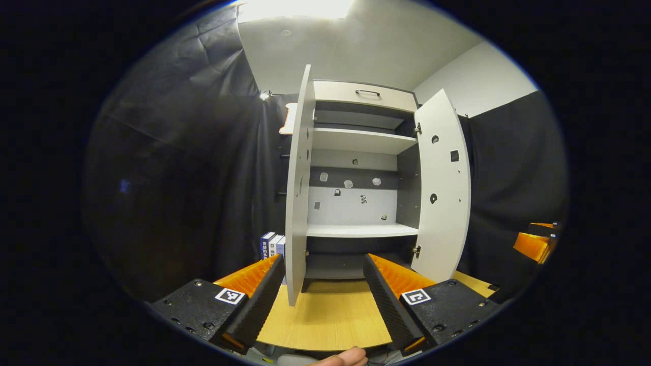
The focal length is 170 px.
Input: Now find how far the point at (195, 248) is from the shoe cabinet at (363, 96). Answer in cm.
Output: Roughly 104.7 cm
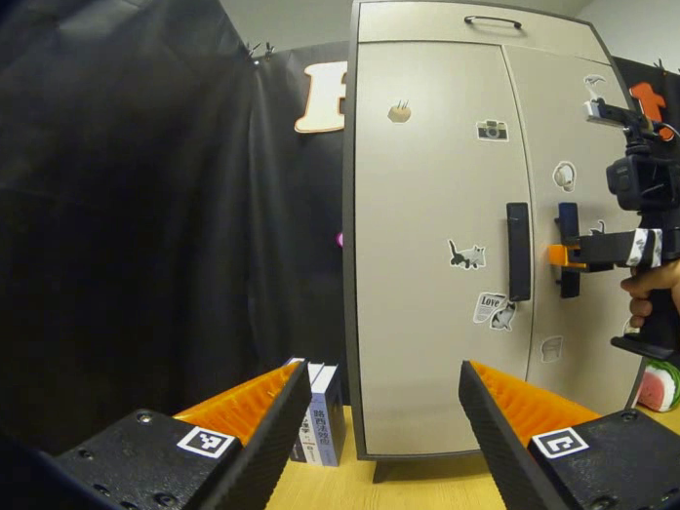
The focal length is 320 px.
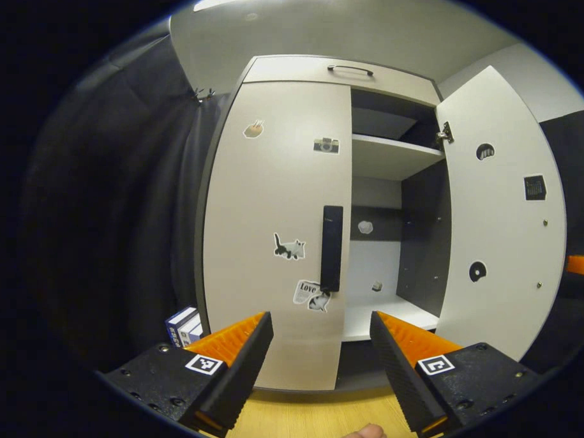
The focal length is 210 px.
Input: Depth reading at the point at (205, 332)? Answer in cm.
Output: Roughly 31.9 cm
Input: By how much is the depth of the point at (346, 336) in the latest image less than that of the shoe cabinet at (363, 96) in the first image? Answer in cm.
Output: 28.2 cm
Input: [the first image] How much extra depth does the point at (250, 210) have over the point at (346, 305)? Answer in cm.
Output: Roughly 46.1 cm
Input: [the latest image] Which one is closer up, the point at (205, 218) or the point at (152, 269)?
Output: The point at (205, 218)
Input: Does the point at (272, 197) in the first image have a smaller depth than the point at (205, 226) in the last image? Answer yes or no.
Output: No
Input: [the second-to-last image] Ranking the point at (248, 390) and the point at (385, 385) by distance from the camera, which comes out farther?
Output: The point at (385, 385)
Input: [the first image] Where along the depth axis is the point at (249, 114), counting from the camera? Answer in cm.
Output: Roughly 88.6 cm
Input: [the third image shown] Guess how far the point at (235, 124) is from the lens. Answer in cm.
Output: Roughly 34.8 cm
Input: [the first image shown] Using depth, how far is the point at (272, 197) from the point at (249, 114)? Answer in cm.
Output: Roughly 64.6 cm
